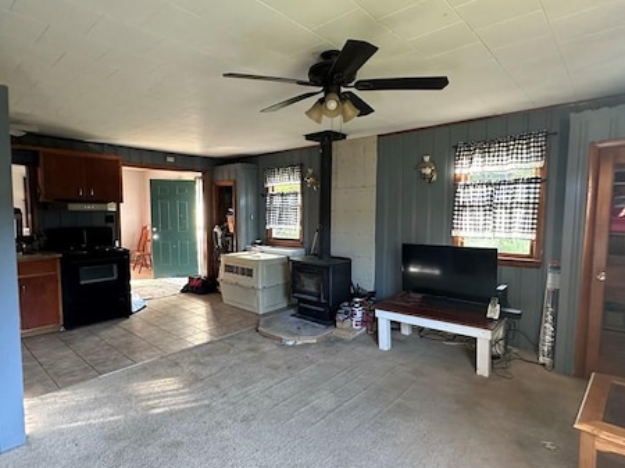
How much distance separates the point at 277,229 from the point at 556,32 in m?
4.59

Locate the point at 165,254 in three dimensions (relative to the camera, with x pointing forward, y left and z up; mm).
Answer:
(7280, 3017, -439)

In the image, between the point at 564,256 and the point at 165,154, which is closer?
the point at 564,256

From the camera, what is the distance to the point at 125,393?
271cm

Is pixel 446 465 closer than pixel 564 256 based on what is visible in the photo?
Yes

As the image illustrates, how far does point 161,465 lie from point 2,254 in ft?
5.05

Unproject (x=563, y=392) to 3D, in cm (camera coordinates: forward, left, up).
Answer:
(288, -194, -124)

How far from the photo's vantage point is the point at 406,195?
4.50 metres

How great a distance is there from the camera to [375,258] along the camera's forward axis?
15.8 feet

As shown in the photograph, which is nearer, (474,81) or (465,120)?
(474,81)

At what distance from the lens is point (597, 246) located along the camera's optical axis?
3.11 meters

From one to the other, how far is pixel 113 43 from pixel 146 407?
2405 millimetres

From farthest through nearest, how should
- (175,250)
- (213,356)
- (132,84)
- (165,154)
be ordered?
(175,250), (165,154), (213,356), (132,84)

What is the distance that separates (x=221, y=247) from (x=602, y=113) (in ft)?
18.1

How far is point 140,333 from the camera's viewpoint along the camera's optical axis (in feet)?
13.3

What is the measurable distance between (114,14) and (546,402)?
3702 mm

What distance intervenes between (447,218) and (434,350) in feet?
4.80

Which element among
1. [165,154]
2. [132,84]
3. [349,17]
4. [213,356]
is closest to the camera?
[349,17]

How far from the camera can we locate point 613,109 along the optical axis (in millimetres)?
2970

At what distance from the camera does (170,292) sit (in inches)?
244

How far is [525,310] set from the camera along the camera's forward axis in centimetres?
372

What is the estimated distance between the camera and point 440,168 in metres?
4.20

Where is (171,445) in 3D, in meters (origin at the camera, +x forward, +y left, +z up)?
(2.12, 0.86, -1.28)
